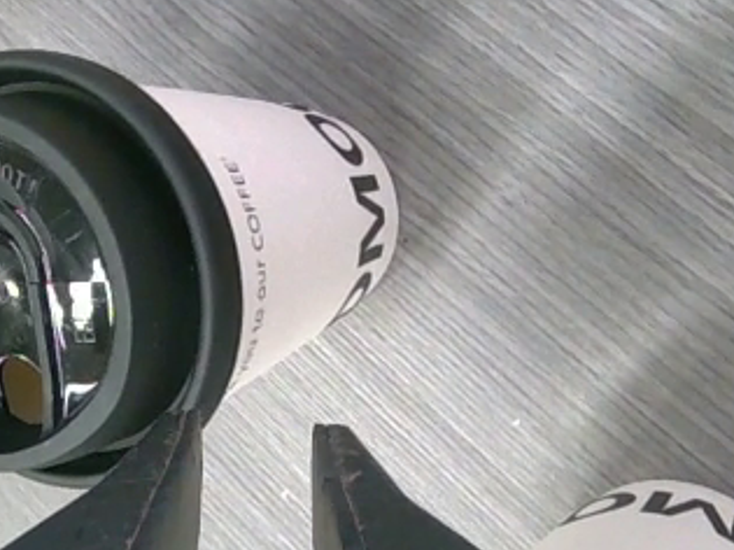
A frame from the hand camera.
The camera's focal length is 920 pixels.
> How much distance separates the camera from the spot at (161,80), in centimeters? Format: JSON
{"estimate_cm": 29.2}
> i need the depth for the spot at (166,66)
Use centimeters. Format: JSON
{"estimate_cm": 29.1}
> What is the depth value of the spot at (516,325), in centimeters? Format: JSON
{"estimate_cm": 25.3}
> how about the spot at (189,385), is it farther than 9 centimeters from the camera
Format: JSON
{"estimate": true}
